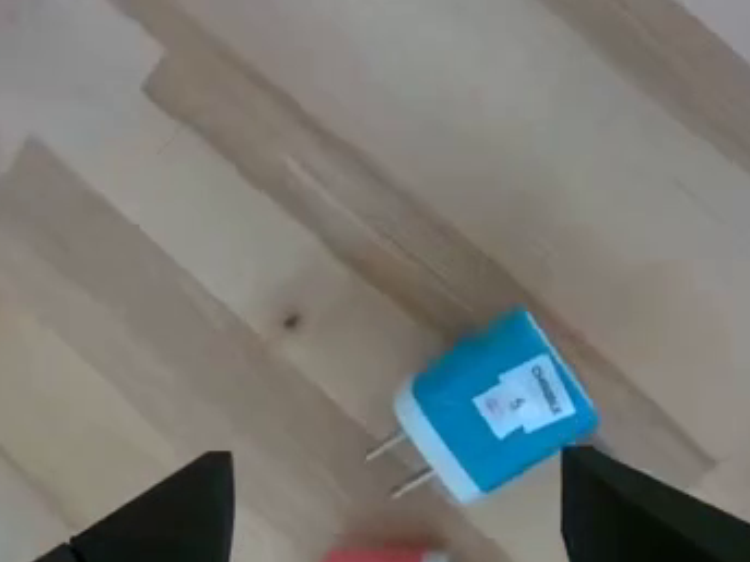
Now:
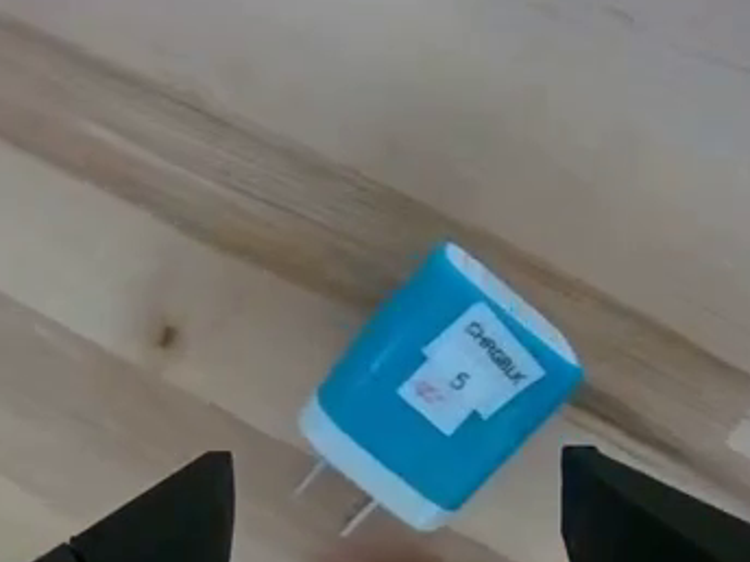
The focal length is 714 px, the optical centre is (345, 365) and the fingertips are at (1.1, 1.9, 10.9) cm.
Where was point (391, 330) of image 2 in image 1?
[477, 357]
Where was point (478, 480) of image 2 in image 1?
[510, 475]
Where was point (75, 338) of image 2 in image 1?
[217, 304]
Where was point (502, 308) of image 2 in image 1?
[557, 360]
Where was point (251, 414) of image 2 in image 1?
[337, 392]
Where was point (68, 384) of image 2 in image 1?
[201, 338]
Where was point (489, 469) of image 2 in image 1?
[520, 469]
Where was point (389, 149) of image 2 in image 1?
[487, 225]
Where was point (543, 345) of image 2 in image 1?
[578, 392]
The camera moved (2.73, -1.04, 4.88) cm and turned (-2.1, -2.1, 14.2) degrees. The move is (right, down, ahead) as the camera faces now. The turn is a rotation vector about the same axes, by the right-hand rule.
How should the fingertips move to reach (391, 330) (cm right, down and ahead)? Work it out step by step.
In image 1: (477, 357)
Lens distortion: small
Without the rotation = (477, 357) rotated by (2.1, 2.1, -14.2) degrees = (495, 295)
Disparity in x = 495 - 391 = 104 px
Pixels from centre = 495 - 345 = 150 px
Depth = (focal length * move right - pixels from centre * move ahead) / disparity = (714 * 2.73 - 150 * 4.88) / 104 = (1949.22 - 732) / 104 = 1217.22 / 104 = 11.7 cm
Right of the camera = (x - centre x) * depth / focal length = (391 - 345) * 11.7 / 714 = 0.8 cm
Down from the camera = (y - centre y) * depth / focal length = (330 - 365) * 11.7 / 714 = -0.6 cm
From the fingertips = (right, down, depth) - fingertips = (0.8, -0.6, 11.7) - (1.1, 1.9, 10.9) = (-0.3, -2.5, 0.8) cm
Would closing now pinch that exact spot? no
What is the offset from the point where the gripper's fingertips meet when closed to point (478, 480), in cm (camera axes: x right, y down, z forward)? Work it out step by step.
In image 1: (510, 475)
Lens distortion: small
Without the rotation = (510, 475) rotated by (2.1, 2.1, -14.2) degrees = (556, 402)
Disparity in x = 556 - 478 = 78 px
Pixels from centre = 556 - 345 = 211 px
Depth = (focal length * move right - pixels from centre * move ahead) / disparity = (714 * 2.73 - 211 * 4.88) / 78 = (1949.22 - 1029.68) / 78 = 919.54 / 78 = 11.8 cm
Right of the camera = (x - centre x) * depth / focal length = (478 - 345) * 11.8 / 714 = 2.2 cm
Down from the camera = (y - centre y) * depth / focal length = (480 - 365) * 11.8 / 714 = 1.9 cm
From the fingertips = (right, down, depth) - fingertips = (2.2, 1.9, 11.8) - (1.1, 1.9, 10.9) = (1.1, 0.0, 0.9) cm
Would closing now pinch that exact spot? maybe
